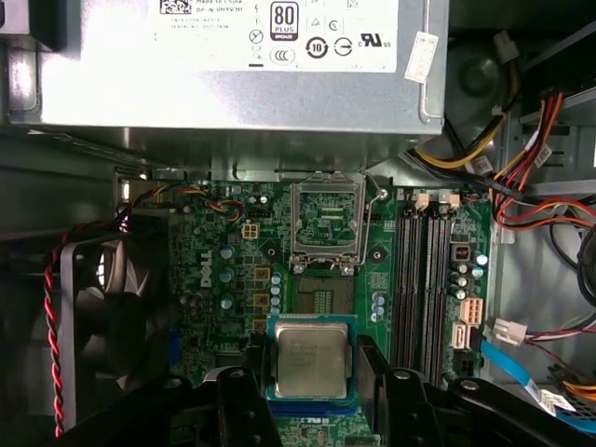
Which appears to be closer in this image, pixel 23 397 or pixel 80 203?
pixel 23 397

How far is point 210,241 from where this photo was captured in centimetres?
26.1

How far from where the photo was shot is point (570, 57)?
0.21m

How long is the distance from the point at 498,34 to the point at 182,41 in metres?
0.23

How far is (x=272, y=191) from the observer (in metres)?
0.26

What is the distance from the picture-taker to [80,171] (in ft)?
0.59

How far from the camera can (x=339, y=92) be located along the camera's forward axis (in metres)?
0.12

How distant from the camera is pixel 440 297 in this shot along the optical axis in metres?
0.26

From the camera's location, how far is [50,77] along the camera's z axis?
0.380ft

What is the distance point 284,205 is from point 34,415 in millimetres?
178

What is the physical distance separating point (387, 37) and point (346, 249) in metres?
0.16

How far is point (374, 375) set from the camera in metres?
0.12

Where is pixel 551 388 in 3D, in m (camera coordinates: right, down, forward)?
(0.192, 0.119, 0.273)

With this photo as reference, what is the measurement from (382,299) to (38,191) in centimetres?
21.0

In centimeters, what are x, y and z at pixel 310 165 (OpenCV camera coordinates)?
(0.9, -4.0, 22.4)

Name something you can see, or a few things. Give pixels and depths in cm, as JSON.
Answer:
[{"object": "grey power supply", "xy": [234, 84], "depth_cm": 11.6}, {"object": "open socket", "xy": [326, 300], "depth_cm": 26.4}, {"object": "cpu", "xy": [309, 366], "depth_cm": 15.5}, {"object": "black fan", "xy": [103, 318], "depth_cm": 15.3}, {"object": "green motherboard", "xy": [224, 280], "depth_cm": 25.7}]

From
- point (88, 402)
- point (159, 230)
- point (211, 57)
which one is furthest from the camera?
point (159, 230)

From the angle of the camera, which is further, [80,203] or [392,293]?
[392,293]
